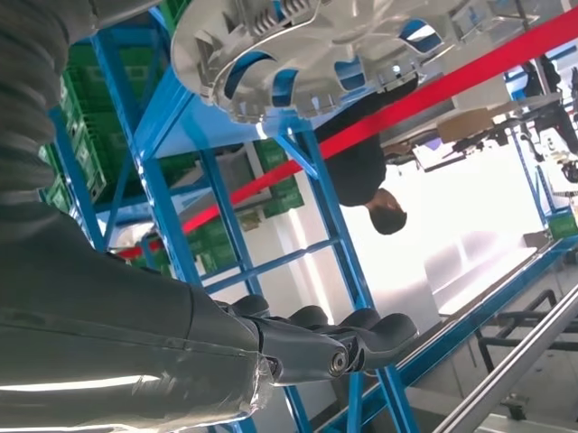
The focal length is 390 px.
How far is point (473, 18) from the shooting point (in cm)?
46.9

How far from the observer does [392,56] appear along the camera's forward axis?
1.819 ft

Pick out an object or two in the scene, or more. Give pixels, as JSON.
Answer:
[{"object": "wheel cover", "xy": [290, 44]}]

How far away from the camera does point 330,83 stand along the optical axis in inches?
21.94

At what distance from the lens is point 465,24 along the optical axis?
47.5 centimetres
